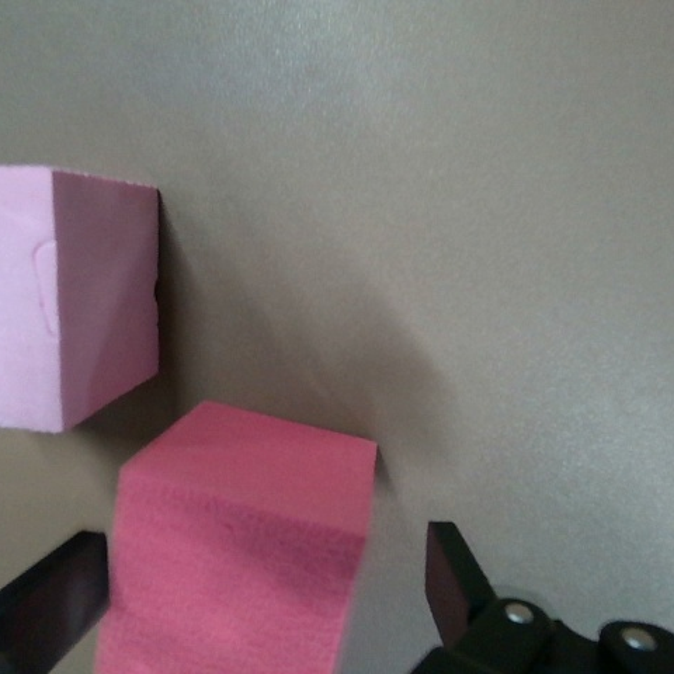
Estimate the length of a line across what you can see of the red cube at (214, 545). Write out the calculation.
Physical size ~ 5.9 cm
Edges: (113, 533), (358, 564)
Size in the image = sqrt((358 - 113)**2 + (564 - 533)**2) = 247 px
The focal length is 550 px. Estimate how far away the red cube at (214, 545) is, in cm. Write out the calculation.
Distance from the camera = focal length * physical size / size in the image = 550 * 5.9 / 247 = 13.1 cm
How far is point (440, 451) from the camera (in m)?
0.18
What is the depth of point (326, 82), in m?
0.16
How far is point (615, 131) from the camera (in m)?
0.15
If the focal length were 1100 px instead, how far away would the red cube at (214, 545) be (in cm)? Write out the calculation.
Distance from the camera = focal length * physical size / size in the image = 1100 * 5.9 / 247 = 26.3 cm
